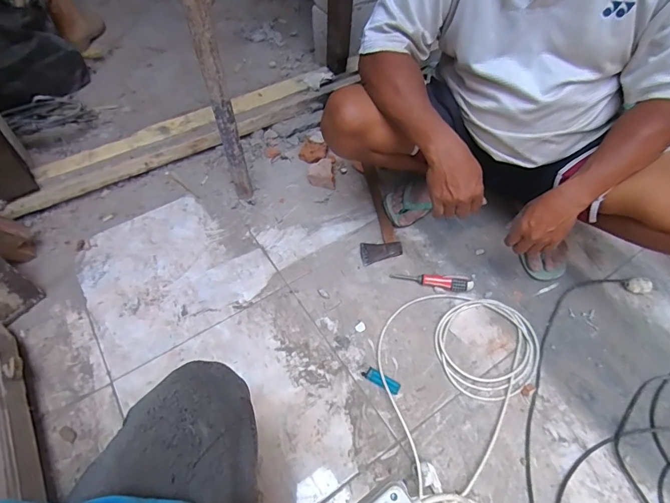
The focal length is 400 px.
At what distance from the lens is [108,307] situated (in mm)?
873

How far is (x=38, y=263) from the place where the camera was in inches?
36.97

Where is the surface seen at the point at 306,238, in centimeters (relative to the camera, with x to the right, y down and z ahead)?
(-7.1, -3.1, 97.4)

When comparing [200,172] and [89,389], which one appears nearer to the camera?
[89,389]

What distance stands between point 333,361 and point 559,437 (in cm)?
43.2

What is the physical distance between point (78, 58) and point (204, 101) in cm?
40.4

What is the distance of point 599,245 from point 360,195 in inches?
23.62

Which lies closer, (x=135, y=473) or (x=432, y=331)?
(x=135, y=473)

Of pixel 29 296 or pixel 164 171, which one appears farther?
pixel 164 171

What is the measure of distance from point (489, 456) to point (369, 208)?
0.610m

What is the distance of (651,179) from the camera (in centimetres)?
67.2

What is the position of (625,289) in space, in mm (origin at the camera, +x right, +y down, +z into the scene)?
(653, 86, 892)

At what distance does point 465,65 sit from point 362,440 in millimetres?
708

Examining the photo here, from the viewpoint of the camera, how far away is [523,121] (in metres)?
0.730

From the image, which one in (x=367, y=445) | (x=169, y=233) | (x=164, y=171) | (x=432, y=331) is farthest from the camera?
(x=164, y=171)

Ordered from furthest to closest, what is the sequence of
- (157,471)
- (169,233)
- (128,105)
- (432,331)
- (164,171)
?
1. (128,105)
2. (164,171)
3. (169,233)
4. (432,331)
5. (157,471)

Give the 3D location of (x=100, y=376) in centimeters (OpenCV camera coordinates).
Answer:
(-46.7, 24.9, 78.9)

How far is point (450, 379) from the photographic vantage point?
77.5 centimetres

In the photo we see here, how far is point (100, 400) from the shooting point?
0.758 m

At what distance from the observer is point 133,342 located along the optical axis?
0.832 metres

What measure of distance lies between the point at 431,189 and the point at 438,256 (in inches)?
12.06

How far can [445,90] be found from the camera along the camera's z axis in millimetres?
826

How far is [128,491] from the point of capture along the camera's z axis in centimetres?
36.6
